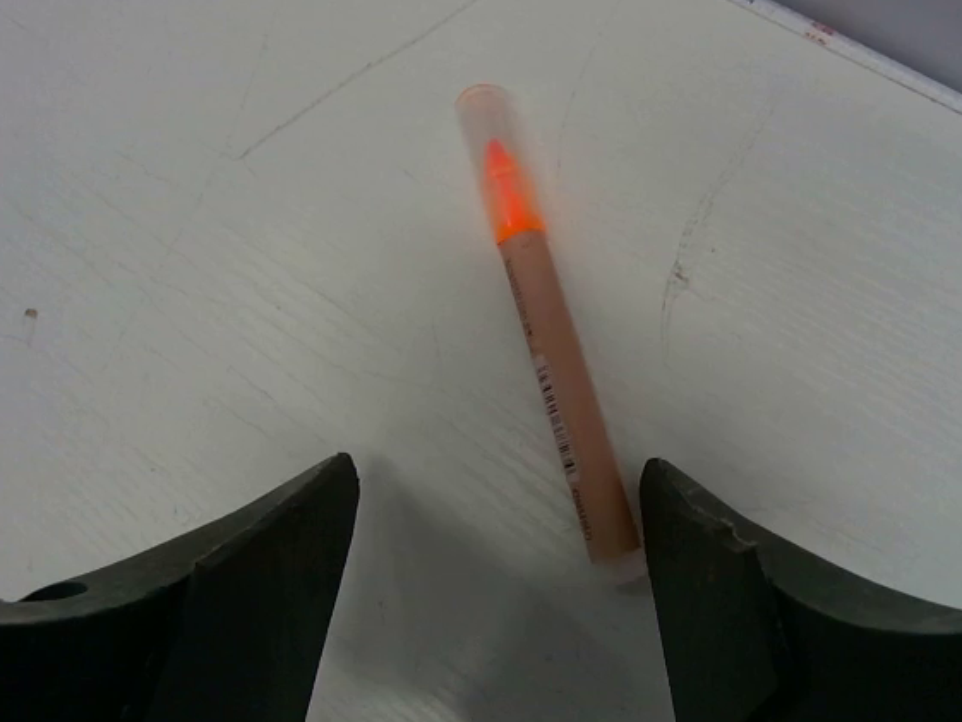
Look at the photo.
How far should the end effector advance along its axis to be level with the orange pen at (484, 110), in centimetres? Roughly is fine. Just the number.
8
